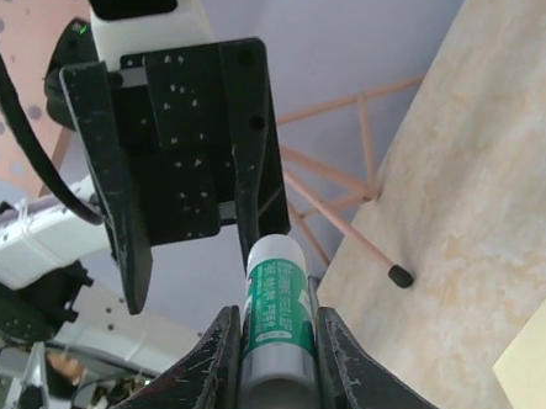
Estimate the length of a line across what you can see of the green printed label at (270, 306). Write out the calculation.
True size ~ 1.8 cm
Edges: (246, 307), (310, 306)
Size in pixels = sqrt((310 - 246)**2 + (307 - 306)**2) = 64 px
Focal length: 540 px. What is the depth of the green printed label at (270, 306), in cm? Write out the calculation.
Depth = focal length * true size / size in pixels = 540 * 1.8 / 64 = 15.2 cm
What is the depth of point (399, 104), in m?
0.832
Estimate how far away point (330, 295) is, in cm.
84.8
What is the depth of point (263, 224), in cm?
28.4
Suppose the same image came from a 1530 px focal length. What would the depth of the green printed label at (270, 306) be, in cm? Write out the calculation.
Depth = focal length * true size / size in pixels = 1530 * 1.8 / 64 = 43.0 cm
